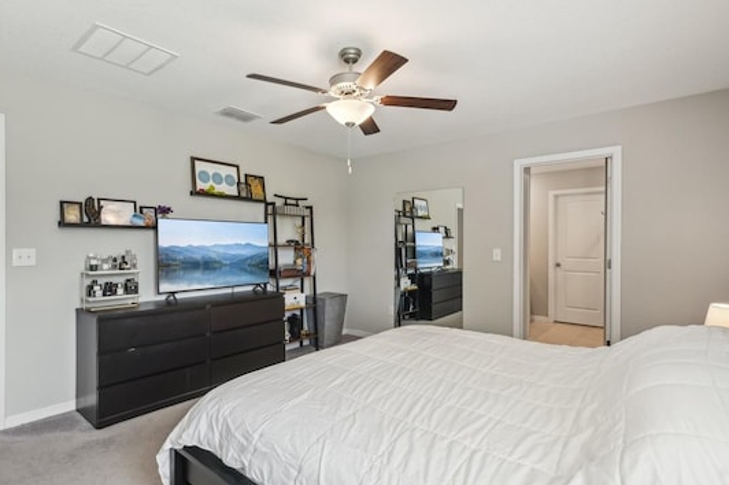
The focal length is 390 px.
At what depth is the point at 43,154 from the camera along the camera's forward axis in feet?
9.26

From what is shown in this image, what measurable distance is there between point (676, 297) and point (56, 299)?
4.82 meters

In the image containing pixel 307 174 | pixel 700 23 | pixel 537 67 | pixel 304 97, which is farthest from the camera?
pixel 307 174

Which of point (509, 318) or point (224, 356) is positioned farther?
point (509, 318)

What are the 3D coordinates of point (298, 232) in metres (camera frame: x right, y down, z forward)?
(-0.81, -0.13, 4.75)

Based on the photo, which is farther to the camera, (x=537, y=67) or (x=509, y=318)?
(x=509, y=318)

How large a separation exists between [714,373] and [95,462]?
2.96 metres

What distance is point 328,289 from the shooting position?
507cm

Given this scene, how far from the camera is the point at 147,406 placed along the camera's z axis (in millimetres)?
2864

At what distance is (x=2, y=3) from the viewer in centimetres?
193

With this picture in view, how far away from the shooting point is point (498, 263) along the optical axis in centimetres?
406

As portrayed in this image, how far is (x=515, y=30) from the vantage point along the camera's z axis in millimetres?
2178

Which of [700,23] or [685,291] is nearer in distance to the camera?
[700,23]

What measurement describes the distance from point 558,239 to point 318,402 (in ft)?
17.9

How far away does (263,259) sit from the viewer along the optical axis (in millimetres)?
4091

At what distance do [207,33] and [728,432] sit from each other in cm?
271

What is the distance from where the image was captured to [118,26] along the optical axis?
2140mm

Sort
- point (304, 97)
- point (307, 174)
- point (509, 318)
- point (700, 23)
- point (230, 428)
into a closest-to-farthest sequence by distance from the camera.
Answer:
point (230, 428), point (700, 23), point (304, 97), point (509, 318), point (307, 174)

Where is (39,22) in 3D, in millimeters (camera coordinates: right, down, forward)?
(-1780, -1202, 2103)

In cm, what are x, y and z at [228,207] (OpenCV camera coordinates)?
(-141, -36, 401)

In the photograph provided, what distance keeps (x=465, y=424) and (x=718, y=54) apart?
280 cm

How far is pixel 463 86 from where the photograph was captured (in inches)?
116

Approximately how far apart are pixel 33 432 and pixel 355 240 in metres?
3.65
